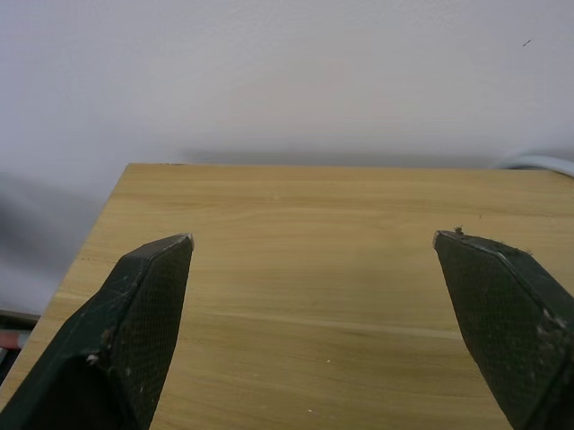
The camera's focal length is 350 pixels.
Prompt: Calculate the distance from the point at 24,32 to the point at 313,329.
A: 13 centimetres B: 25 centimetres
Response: B

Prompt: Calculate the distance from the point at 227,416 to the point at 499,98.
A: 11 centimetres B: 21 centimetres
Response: B

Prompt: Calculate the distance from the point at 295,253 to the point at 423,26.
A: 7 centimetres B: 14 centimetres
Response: B

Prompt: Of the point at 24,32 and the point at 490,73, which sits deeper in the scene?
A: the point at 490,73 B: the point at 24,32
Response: B

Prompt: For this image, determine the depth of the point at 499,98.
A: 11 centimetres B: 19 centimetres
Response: B

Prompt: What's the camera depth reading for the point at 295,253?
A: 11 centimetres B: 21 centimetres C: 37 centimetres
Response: B

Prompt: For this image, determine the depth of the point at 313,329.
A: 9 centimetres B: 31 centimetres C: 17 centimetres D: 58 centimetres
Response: C

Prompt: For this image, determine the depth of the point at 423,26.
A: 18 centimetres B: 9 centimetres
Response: A

